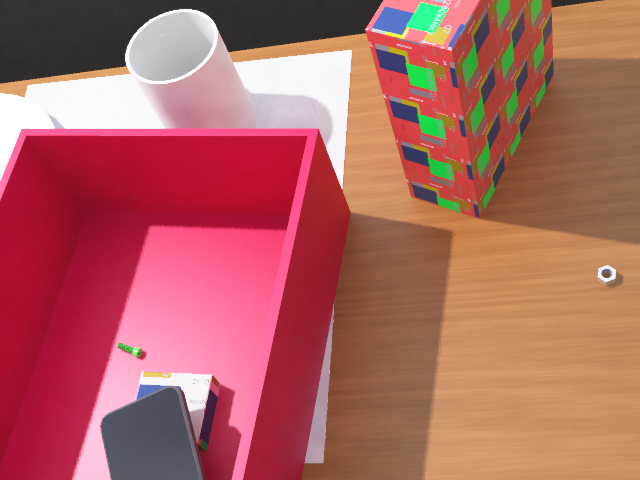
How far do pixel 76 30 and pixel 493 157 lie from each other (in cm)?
67.9

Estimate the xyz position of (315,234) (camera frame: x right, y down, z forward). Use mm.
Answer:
(-3, -4, 693)

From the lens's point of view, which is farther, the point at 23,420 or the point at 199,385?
the point at 23,420

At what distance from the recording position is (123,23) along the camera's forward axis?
3.865 ft

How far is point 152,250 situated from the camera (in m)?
0.816

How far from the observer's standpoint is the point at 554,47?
0.831 meters

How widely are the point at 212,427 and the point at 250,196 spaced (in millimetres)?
198

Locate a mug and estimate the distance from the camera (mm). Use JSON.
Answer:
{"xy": [196, 90], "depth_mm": 776}

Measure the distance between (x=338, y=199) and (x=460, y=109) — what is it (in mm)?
153

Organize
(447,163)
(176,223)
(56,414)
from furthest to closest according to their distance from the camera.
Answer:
(176,223), (56,414), (447,163)

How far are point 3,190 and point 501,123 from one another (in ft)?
1.319

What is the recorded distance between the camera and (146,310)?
30.90 inches

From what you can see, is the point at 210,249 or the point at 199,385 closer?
the point at 199,385

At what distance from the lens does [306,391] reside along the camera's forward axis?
0.684 metres

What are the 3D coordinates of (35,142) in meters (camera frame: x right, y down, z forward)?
(-0.239, -0.082, 0.767)

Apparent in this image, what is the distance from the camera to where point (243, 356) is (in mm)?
740

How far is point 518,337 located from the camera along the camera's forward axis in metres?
0.697

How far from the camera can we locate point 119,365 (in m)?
0.763
